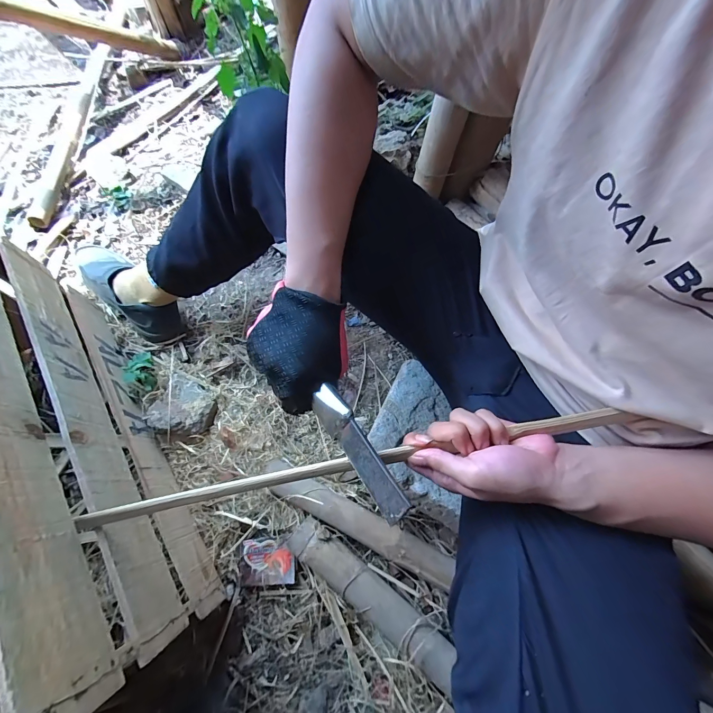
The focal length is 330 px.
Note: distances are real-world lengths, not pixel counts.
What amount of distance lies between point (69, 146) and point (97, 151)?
0.190ft

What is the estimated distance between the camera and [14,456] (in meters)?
0.29

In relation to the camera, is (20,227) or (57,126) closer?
(20,227)

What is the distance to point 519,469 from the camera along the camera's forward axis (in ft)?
0.86

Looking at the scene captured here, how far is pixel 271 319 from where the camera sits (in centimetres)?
32.7

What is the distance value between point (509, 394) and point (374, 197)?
26.9cm

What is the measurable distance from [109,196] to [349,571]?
950mm

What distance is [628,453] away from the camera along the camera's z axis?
284mm

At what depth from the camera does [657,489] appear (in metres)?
0.26

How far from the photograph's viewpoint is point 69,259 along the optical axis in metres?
0.69

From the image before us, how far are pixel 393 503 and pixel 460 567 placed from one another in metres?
0.11

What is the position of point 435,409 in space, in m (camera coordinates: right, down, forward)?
(0.121, 0.081, 0.500)

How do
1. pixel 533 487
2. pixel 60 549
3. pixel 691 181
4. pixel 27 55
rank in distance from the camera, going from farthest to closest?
pixel 27 55, pixel 60 549, pixel 533 487, pixel 691 181

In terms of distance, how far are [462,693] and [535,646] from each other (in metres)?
0.07

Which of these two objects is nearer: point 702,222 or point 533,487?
point 702,222

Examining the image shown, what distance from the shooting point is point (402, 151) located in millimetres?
746

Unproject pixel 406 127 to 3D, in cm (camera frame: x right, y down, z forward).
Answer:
(13.0, -59.7, 85.1)

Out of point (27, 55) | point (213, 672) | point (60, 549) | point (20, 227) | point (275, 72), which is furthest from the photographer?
point (27, 55)

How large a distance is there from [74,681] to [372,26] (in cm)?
52.5

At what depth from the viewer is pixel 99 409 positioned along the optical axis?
0.46m

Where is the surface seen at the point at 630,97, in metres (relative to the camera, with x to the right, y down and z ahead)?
(0.146, -0.138, 0.174)

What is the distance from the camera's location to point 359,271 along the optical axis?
1.369 feet
